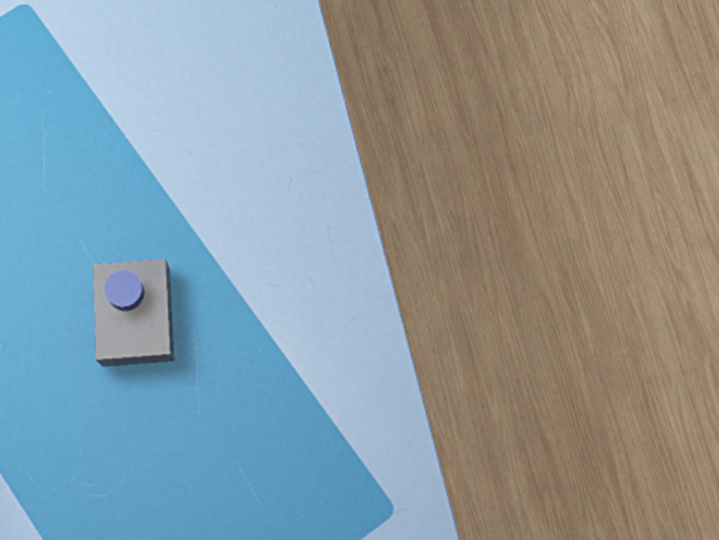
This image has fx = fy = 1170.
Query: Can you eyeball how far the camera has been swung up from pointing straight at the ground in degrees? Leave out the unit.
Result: 15
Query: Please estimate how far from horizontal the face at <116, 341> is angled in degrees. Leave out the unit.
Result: 0
